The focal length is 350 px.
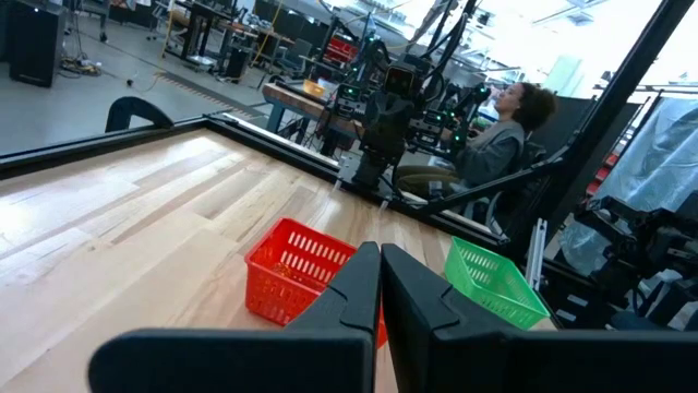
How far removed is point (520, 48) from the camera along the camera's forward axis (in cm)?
433.9

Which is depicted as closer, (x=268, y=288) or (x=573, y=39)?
(x=268, y=288)

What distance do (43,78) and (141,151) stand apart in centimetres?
324.5

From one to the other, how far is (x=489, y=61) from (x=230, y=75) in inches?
145.11

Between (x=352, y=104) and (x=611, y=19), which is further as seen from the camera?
(x=611, y=19)

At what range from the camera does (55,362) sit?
22.5 centimetres

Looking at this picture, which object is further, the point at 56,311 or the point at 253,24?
the point at 253,24

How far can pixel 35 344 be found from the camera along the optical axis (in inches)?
9.09

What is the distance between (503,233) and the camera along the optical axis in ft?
2.690

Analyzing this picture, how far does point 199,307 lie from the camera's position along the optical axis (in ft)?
1.034

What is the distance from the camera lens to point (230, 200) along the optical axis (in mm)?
518

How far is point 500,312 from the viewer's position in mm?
465

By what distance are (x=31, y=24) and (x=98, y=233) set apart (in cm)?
342.4

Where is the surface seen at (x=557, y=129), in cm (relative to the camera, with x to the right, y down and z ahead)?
(219.3, -74.2, 372.2)

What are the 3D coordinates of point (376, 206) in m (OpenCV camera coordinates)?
(0.054, 0.016, 0.752)

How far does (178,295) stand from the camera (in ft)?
1.039

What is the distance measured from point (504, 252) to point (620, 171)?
244.7 centimetres

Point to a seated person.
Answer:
(507,114)
